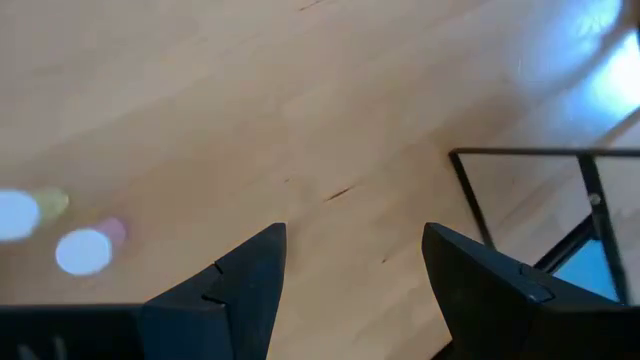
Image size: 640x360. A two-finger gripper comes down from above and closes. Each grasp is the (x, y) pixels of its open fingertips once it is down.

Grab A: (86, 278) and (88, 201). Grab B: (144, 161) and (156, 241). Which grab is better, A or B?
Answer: A

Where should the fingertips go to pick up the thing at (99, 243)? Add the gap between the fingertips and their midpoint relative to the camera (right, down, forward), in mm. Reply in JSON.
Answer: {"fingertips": [[66, 215], [127, 263]], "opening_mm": 48, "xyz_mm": [-151, 38, 215]}

